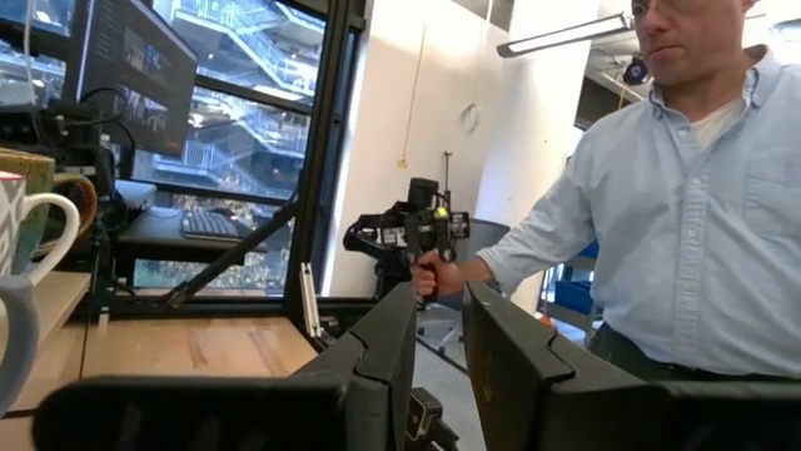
Prompt: How far are you from the white mug at pixel (18, 204)? Measure from the fingertips. Roughly is fine. Answer in a sentence.
Response: I'd put it at 27 cm.

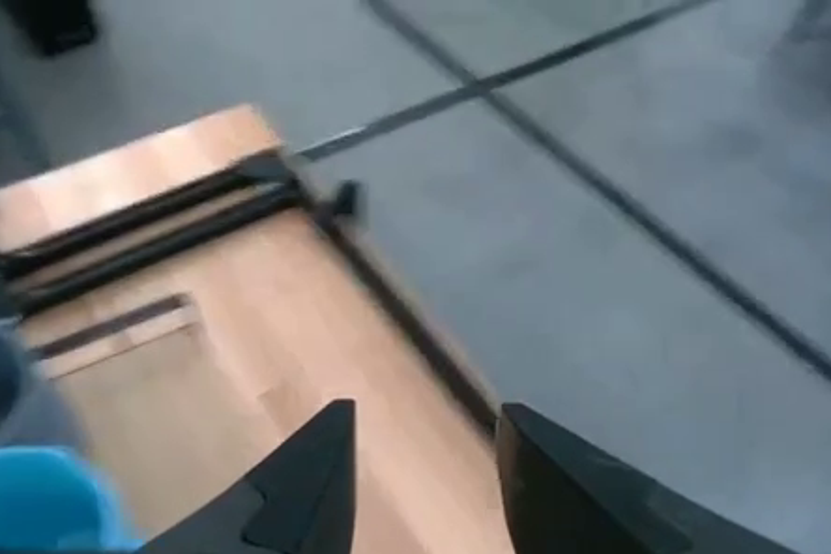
Prompt: How far are you from the light blue handled mug at pixel (23, 498)? Measure from the fingertips. Roughly is fine. Answer in a sentence.
Response: I'd put it at 25 cm.

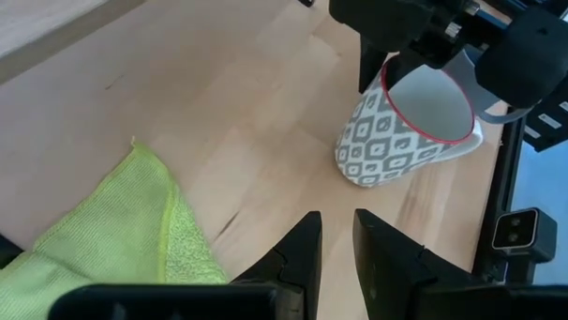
Prompt: How far are you from the green cloth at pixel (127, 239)? Measure from the fingertips. Roughly is fine. Answer in a sentence.
Response: I'd put it at 19 cm.

